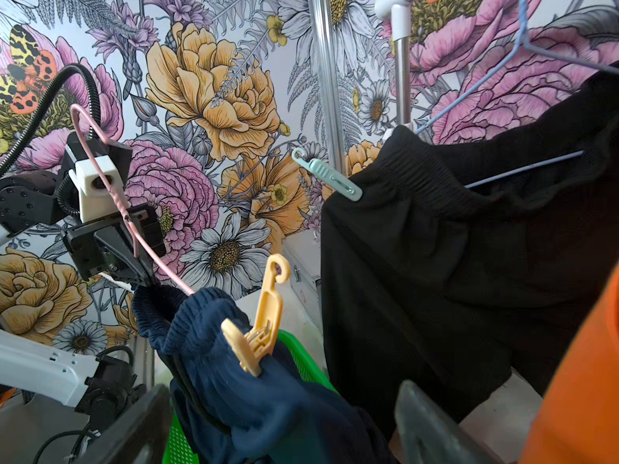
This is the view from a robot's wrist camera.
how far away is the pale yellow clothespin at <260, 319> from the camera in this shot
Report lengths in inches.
6.2
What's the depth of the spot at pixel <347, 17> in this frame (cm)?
72.8
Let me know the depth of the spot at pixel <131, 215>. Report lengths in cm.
30.4
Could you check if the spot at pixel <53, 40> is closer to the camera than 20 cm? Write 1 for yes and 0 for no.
0
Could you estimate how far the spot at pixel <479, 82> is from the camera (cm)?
52.4
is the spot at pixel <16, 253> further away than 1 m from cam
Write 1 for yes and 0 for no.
0
